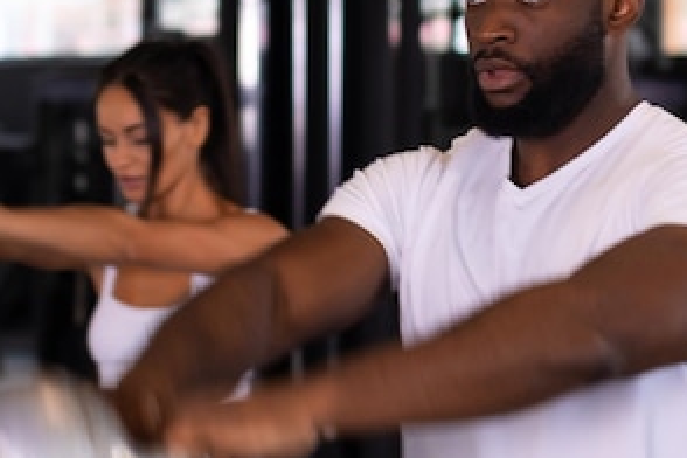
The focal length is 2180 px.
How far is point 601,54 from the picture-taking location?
6.22 ft

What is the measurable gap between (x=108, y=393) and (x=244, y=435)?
0.15 metres

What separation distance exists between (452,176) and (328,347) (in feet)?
9.88

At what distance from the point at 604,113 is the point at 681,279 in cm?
28

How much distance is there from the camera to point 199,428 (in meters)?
1.56

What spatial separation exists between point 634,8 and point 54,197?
272 inches

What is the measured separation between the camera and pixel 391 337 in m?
5.12

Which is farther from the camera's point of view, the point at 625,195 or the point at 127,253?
the point at 127,253

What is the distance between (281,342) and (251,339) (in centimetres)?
6

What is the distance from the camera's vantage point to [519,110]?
1869 mm

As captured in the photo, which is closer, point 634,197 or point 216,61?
point 634,197

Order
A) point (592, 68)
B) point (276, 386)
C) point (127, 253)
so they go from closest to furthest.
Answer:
point (276, 386), point (592, 68), point (127, 253)

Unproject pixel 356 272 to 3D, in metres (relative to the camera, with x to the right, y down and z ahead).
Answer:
(0.01, 0.04, 2.00)

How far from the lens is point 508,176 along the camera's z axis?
1.96 meters

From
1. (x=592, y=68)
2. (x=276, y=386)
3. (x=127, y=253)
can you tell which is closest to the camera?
(x=276, y=386)

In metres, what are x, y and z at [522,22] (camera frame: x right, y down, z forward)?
(0.15, -0.17, 1.85)

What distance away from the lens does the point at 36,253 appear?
267cm

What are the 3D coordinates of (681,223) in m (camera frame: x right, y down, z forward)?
(0.27, 0.00, 1.74)

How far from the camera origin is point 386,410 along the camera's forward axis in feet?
5.18

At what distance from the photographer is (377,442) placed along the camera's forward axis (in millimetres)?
4954

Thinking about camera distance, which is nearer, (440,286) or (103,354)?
(440,286)

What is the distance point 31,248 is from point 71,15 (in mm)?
9938

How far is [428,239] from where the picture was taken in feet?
6.54
